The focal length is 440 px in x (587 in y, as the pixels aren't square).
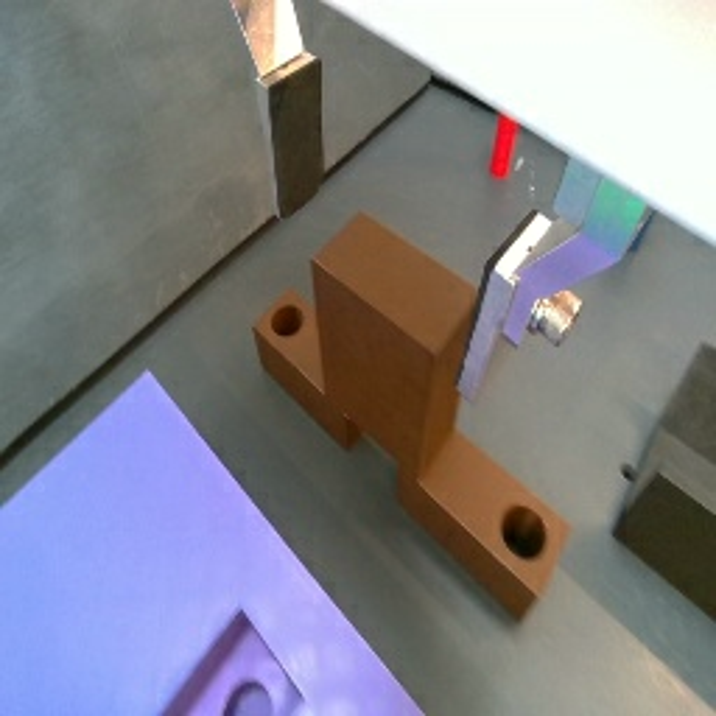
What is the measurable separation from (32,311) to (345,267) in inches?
7.99

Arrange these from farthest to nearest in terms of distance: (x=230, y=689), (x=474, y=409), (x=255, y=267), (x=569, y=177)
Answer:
(x=255, y=267), (x=474, y=409), (x=230, y=689), (x=569, y=177)

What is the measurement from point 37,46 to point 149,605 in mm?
257

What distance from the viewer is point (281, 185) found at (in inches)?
6.43

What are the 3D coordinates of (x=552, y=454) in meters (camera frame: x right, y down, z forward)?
(0.111, 0.038, 0.239)

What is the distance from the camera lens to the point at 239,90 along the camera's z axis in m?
0.325

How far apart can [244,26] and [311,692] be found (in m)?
0.160

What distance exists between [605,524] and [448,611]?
88 millimetres

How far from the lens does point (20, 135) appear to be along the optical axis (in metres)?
0.253

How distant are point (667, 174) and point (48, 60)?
0.323 m

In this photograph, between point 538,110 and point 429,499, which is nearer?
point 538,110

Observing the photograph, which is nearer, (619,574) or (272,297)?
(619,574)

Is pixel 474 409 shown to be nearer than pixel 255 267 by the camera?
Yes

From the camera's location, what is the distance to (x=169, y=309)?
30.6 cm

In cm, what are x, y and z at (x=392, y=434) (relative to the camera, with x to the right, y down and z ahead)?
(1.9, 2.5, 19.6)

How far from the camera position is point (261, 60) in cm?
14.6

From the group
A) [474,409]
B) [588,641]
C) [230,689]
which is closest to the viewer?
[230,689]

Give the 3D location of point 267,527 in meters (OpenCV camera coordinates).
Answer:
(-0.032, 0.048, 0.170)

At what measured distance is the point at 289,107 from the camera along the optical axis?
151mm

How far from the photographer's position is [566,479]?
0.760 feet

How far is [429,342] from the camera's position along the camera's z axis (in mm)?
151

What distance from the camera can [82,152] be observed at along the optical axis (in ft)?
0.884

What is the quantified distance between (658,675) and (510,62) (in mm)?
210
